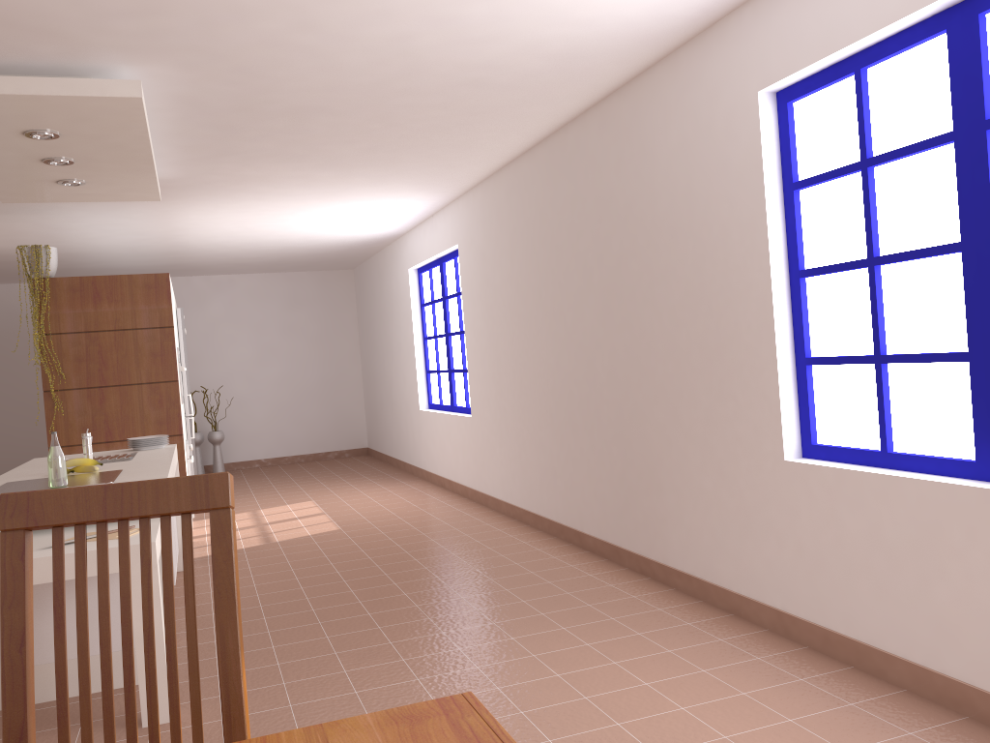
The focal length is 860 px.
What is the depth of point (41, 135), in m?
3.830
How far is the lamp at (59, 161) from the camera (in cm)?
433.7
